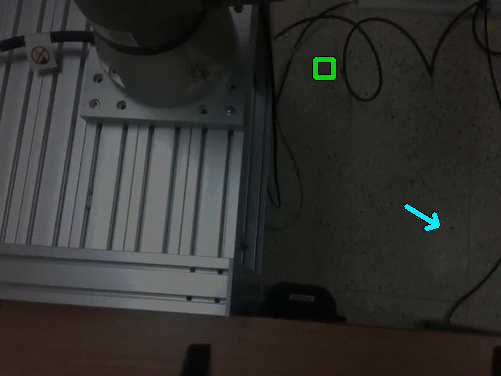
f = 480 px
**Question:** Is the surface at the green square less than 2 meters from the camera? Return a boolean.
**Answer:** true

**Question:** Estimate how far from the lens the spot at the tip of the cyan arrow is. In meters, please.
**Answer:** 1.27

